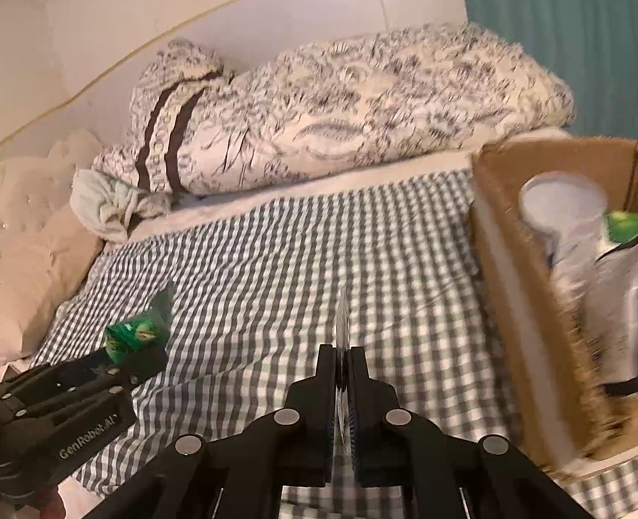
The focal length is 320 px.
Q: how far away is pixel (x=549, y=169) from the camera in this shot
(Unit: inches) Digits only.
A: 10.1
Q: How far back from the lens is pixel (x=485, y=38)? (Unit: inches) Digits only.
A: 24.8
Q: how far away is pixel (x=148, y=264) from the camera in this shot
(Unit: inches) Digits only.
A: 23.0
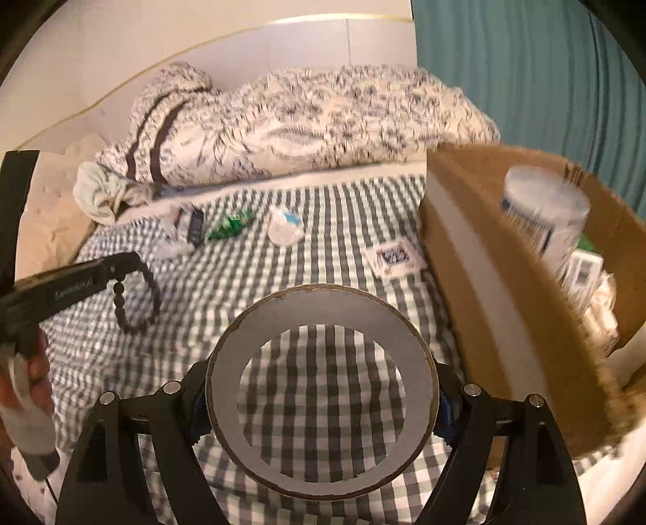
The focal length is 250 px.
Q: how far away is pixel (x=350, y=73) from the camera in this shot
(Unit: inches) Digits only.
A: 24.6
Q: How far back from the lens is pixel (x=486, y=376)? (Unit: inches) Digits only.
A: 5.2
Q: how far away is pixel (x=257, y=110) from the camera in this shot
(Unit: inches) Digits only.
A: 19.2
